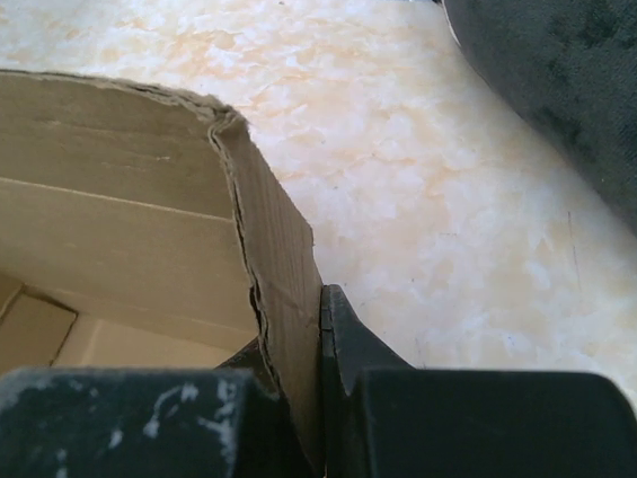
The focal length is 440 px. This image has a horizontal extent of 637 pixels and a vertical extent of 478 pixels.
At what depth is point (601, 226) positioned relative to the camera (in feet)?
1.114

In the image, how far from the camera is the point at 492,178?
0.372 metres

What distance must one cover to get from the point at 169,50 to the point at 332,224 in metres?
0.296

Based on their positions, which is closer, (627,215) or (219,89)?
(627,215)

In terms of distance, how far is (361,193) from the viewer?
38.5cm

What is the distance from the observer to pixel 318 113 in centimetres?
42.9

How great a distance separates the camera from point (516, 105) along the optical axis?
31.8cm

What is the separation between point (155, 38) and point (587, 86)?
0.457m

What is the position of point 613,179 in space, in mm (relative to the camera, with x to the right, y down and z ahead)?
(178, -36, 260)

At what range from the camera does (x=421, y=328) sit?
0.329 m

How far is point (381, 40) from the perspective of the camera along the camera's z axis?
1.499ft

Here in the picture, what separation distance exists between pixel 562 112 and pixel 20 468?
1.005 ft

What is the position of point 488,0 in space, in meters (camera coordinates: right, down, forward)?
(0.110, -0.154, 0.282)

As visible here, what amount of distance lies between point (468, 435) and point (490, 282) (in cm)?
32.9

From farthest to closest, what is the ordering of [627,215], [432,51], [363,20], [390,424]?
1. [363,20]
2. [432,51]
3. [627,215]
4. [390,424]

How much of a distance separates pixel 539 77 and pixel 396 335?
0.653 feet

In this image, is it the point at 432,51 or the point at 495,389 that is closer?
the point at 495,389

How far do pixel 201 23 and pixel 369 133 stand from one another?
258 mm

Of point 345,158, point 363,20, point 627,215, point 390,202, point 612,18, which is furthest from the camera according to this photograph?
point 363,20

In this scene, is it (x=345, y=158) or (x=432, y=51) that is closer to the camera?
(x=345, y=158)

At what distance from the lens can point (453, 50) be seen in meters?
0.437

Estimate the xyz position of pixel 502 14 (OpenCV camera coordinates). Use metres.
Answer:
(0.116, -0.143, 0.276)

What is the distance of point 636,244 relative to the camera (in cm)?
33.0
